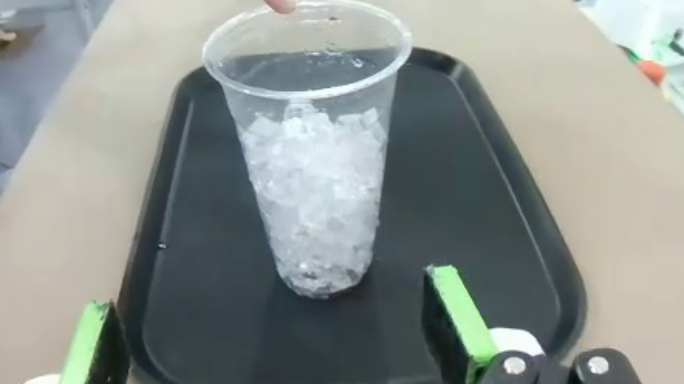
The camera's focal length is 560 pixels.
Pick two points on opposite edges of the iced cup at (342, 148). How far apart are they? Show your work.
Physical size ≈ 12.7 cm
Edge pixels: (294, 12), (374, 238)
Size in pixels = sqrt((374 - 294)^2 + (238 - 12)^2) = 240 px
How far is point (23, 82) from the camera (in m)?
2.36
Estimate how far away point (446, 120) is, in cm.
43.9
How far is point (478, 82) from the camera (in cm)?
44.8
